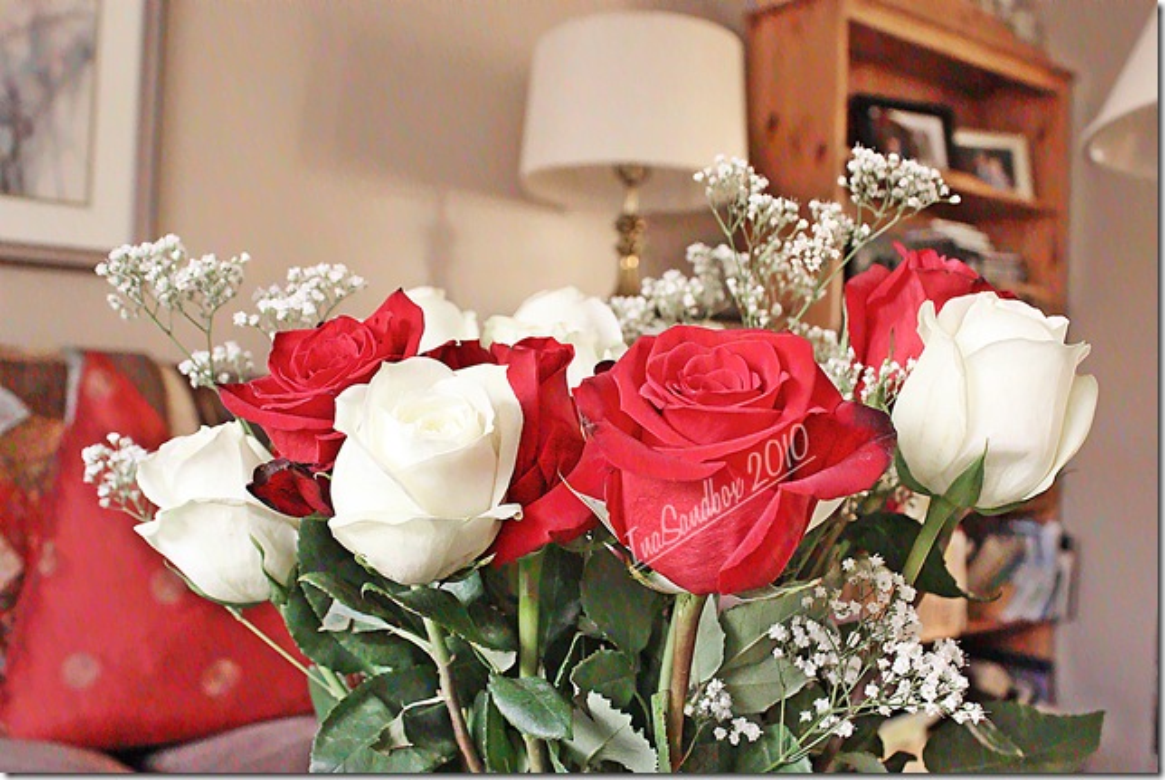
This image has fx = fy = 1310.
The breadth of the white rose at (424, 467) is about 59 mm.
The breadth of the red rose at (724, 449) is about 89 mm.
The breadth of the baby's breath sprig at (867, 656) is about 68 mm.
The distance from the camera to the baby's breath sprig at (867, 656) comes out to 424 mm.
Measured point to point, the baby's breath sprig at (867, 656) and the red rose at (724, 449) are 99 mm apart.
